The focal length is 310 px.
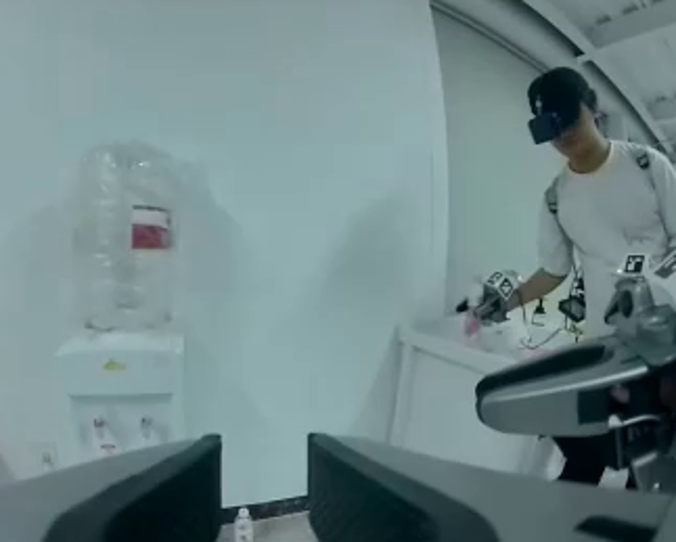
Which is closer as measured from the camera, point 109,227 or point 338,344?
point 109,227

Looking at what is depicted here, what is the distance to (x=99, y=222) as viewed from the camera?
549 millimetres

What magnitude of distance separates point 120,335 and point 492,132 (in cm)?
202.4

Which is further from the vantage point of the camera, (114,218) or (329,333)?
(329,333)

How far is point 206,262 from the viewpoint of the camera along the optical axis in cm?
89.9

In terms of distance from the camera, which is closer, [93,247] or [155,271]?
[93,247]

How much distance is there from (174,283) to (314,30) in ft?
3.52

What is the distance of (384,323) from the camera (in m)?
1.23

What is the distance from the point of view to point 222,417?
0.94 meters

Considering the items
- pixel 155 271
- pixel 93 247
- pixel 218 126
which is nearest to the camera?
pixel 93 247

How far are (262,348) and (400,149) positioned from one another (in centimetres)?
92.5

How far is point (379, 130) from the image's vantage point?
1.19m

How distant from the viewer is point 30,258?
64.0cm

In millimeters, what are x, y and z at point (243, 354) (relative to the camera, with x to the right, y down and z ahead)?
(-298, 275, 968)

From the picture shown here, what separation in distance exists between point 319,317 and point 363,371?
295 millimetres

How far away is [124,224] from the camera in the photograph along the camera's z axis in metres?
0.58

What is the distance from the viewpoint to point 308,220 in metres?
1.06

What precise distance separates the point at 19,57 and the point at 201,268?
0.96m

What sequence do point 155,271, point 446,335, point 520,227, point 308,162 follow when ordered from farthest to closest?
1. point 520,227
2. point 446,335
3. point 308,162
4. point 155,271

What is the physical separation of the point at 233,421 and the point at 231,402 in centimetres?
7.4

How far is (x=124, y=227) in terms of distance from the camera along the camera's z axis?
578mm

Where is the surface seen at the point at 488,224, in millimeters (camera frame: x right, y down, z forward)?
(809, -243, 1679)

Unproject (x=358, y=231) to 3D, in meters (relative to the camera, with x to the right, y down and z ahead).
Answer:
(0.077, -0.144, 1.155)
